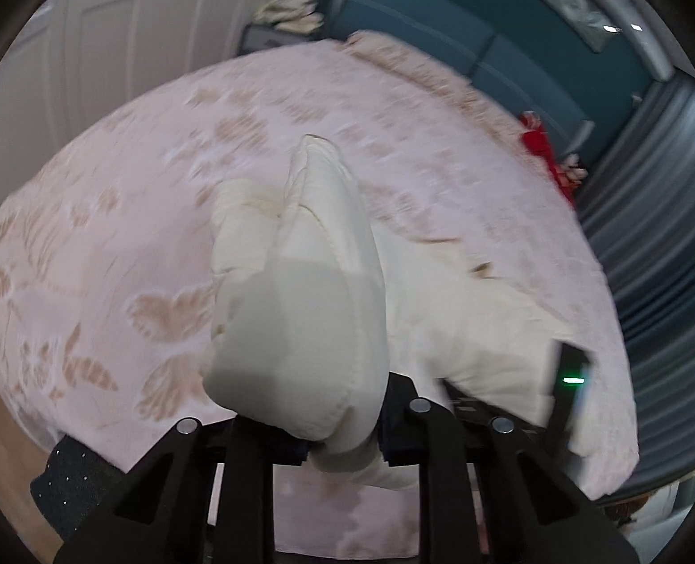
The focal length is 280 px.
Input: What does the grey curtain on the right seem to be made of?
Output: It seems to be made of fabric.
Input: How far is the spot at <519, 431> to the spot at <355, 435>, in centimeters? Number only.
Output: 5
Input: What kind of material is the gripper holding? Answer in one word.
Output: Fabric
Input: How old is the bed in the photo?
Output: The photo can't show how old the bed is.
